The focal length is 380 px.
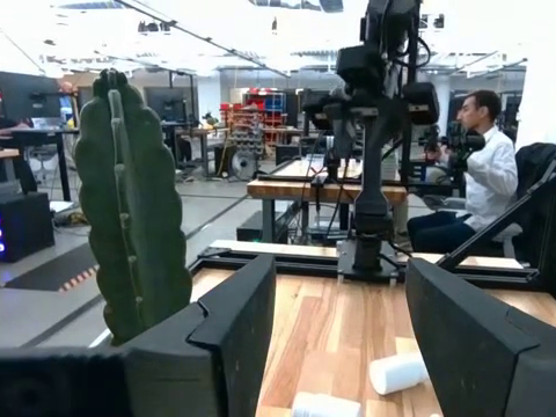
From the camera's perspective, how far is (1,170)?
12.108 ft

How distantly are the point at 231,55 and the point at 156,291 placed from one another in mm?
6051

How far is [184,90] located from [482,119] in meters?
4.976

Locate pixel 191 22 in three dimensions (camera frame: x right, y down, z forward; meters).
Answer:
(-1.276, -2.778, 5.739)

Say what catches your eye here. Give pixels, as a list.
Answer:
- seated person (483, 174)

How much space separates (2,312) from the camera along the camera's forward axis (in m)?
2.461

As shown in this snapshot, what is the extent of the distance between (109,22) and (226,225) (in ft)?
13.108

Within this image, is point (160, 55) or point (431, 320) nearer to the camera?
point (431, 320)

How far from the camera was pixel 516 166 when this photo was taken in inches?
77.76

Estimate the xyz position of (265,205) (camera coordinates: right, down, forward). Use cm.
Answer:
(-5.9, -1.5, 198.5)

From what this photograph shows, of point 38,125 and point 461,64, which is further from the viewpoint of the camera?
point 461,64

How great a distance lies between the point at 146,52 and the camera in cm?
604.3

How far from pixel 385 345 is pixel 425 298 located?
520 millimetres

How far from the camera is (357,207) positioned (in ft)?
2.473

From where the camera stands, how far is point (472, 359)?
66 millimetres

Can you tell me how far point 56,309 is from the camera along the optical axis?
8.108ft

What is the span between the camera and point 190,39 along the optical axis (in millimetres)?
5844

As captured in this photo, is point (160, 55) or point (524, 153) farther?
point (160, 55)
